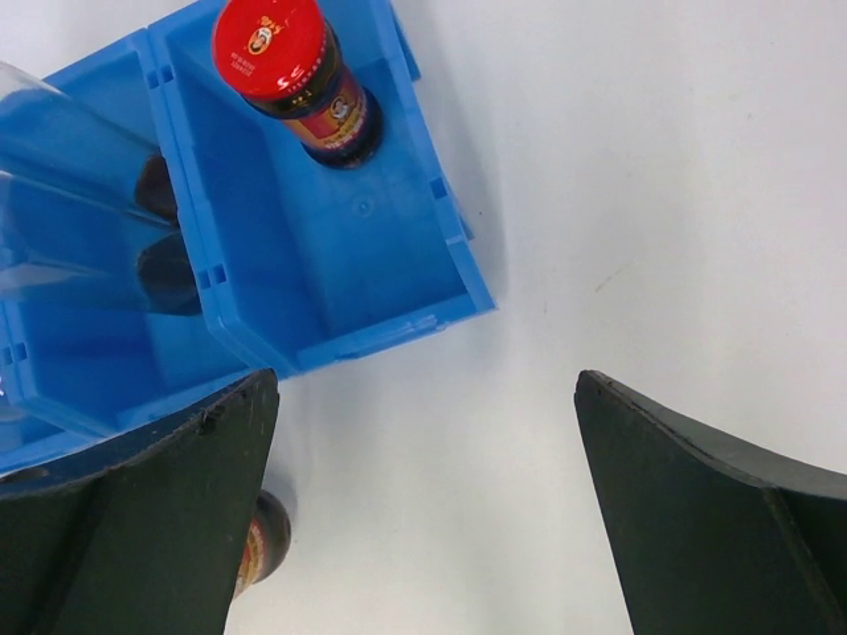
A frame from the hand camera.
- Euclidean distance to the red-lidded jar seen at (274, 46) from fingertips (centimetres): 22.3
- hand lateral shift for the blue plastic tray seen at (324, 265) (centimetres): 8.1 left
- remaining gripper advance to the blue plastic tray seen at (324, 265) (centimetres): 21.0
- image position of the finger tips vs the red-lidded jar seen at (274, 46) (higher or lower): lower
